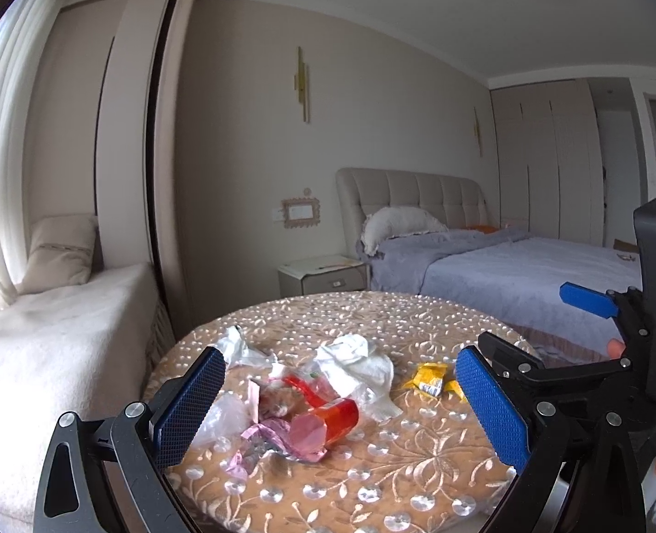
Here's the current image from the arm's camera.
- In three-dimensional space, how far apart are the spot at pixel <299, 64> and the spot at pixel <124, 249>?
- about 169.2 centimeters
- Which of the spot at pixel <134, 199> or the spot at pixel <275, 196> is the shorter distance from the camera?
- the spot at pixel <134, 199>
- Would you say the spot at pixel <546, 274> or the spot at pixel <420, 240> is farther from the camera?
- the spot at pixel <420, 240>
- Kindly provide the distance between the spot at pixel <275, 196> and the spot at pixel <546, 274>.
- about 164.0 centimeters
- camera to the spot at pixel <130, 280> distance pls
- about 74.0 centimeters
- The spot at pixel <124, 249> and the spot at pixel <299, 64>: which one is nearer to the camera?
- the spot at pixel <124, 249>
